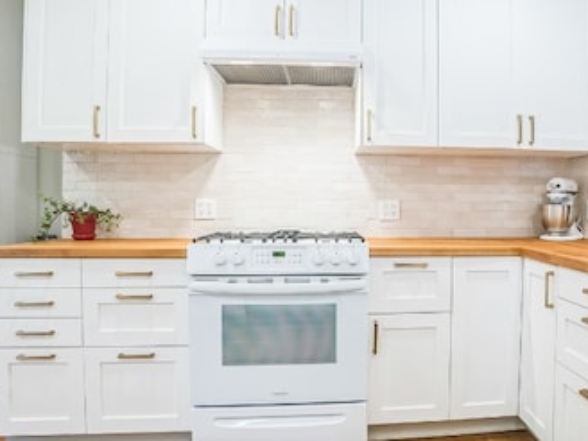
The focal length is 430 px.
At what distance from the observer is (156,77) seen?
2.27 metres

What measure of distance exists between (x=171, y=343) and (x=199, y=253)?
16.7 inches

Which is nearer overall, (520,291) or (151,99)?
(520,291)

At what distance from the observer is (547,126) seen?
2079 mm

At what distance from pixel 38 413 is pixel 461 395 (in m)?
1.87

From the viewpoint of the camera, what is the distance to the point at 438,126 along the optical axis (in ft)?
6.99

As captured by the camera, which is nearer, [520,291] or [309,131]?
[520,291]

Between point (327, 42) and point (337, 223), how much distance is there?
1.01 meters

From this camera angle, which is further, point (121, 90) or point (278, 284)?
point (121, 90)

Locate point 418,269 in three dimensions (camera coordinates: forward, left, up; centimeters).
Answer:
(196, -60, -23)

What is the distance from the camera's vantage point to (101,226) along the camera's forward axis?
2.68m

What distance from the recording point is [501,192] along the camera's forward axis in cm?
246

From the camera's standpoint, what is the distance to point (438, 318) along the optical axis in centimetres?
196

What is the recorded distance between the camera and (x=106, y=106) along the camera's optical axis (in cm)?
230

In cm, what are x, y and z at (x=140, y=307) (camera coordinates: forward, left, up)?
(209, 63, -37)

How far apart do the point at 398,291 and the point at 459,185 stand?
910mm

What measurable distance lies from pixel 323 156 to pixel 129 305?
124 centimetres

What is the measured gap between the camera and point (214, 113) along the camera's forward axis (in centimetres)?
239

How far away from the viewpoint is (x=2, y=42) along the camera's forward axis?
2578 millimetres

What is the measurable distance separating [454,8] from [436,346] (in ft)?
5.65

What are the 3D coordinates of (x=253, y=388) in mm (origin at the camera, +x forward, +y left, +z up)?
(1983, 141, -714)
